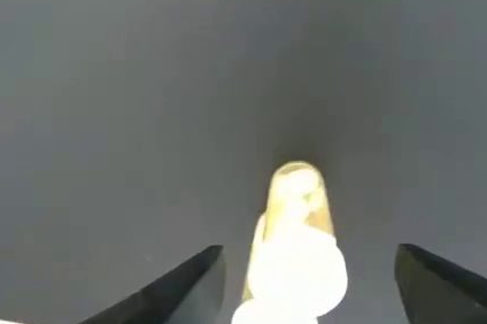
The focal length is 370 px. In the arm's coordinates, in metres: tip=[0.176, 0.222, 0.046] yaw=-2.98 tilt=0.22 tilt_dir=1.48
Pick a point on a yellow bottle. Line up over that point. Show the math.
Yellow bottle: at (293, 245)
Where the gripper would land: (310, 257)
Gap right in the picture ≈ -0.005 m
Gap up in the picture ≈ 0.006 m
Picture right, in the arm's axes = (cos(yaw), sin(yaw)) = (cos(-2.98), sin(-2.98)) = (-0.987, -0.161)
Picture up, in the arm's axes = (-sin(yaw), cos(yaw)) = (0.161, -0.987)
Move = gap right × picture right + gap up × picture up = -0.005 × (-0.987, -0.161) + 0.006 × (0.161, -0.987) = (0.006, -0.005) m
Target = tip + move = (0.176, 0.222) + (0.006, -0.005) = (0.182, 0.217) m
Length of the move = √(0.006² + (-0.005)²) = 0.008 m
Lined up before the move (within 0.02 m)? 0.008 < 0.02, so yes
